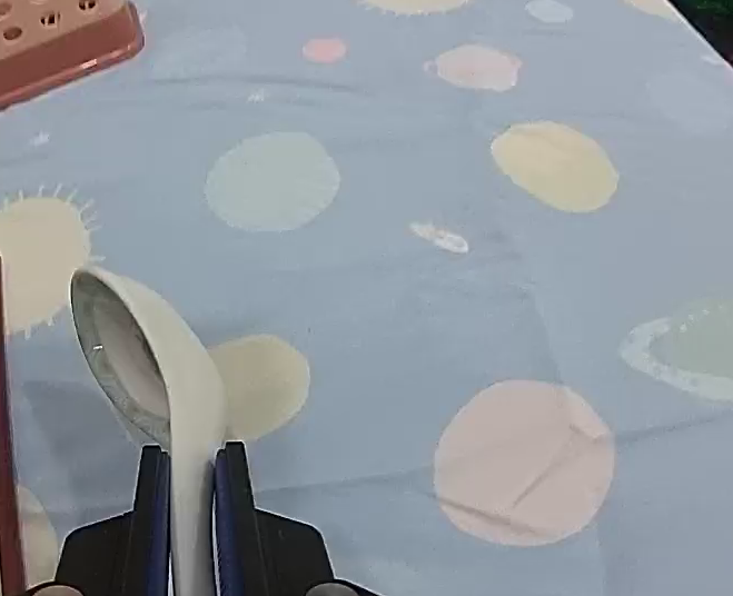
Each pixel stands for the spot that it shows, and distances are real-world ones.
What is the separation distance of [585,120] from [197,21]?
19.4 centimetres

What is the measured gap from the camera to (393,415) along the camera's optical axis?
0.18 m

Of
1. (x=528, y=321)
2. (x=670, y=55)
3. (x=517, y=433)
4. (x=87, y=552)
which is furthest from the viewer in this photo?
(x=670, y=55)

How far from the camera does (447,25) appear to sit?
306 mm

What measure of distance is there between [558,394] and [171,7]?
0.916 ft

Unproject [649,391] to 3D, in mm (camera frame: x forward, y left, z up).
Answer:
(186, -83, -26)

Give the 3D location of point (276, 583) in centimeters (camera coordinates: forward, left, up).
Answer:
(8.0, 1.0, -3.5)

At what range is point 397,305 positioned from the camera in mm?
206

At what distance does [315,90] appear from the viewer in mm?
275

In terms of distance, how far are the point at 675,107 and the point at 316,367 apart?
19.5cm

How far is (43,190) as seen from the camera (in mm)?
245

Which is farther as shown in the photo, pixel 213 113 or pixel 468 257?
pixel 213 113

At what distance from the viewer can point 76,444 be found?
0.594 ft

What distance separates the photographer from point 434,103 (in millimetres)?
266

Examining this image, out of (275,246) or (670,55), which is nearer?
(275,246)

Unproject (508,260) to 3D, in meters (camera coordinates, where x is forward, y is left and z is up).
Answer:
(0.216, -0.046, 0.012)

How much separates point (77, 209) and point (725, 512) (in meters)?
0.24

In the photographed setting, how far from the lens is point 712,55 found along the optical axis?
0.981ft

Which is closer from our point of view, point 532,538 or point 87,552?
point 87,552

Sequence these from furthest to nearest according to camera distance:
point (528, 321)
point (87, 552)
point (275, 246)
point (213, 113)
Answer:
point (213, 113)
point (275, 246)
point (528, 321)
point (87, 552)

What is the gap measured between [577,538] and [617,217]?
0.372 feet

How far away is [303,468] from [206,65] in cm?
19.7

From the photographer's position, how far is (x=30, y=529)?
0.539 feet
